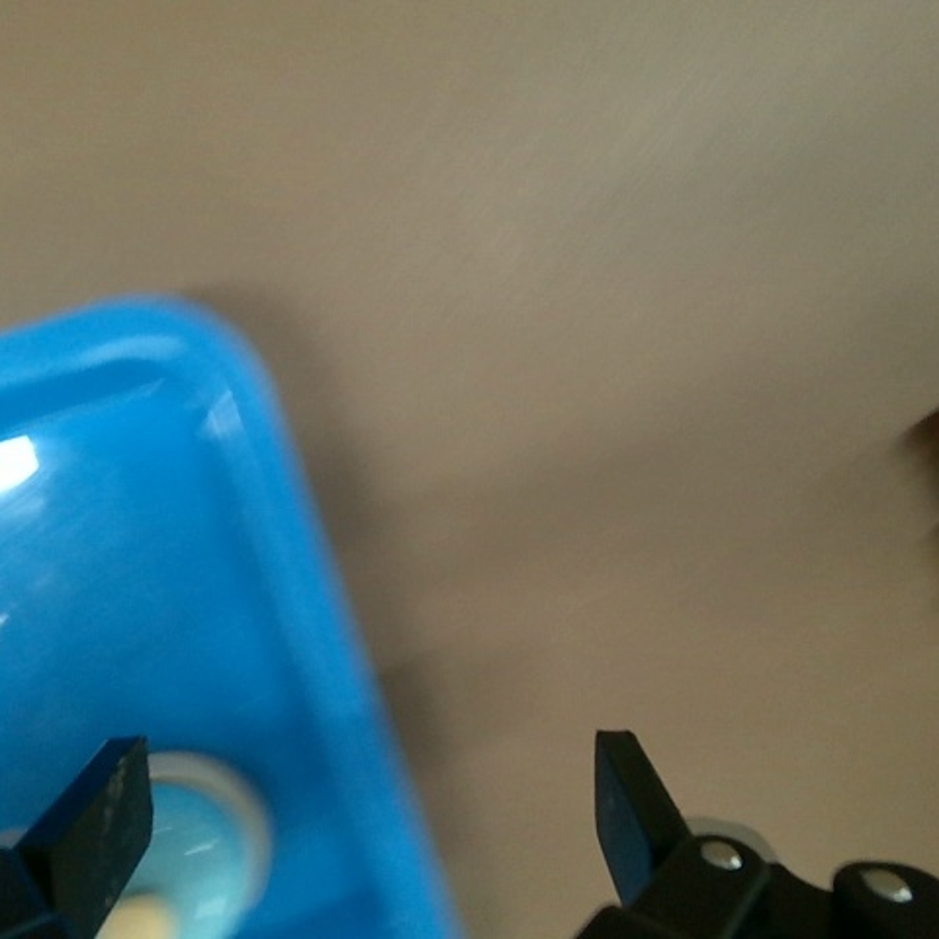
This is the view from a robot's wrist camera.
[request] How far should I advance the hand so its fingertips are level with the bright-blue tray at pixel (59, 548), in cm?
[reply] Roughly 7.7 cm.
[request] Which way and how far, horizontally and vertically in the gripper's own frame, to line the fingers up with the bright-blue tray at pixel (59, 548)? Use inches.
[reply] Move the gripper 4.0 in to the left and 1.1 in up.
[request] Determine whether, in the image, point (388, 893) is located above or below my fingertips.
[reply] In the image, point (388, 893) is below the fingertips.
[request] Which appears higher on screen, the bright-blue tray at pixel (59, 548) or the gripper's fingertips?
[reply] In the photo, the bright-blue tray at pixel (59, 548) appears higher than the gripper's fingertips.
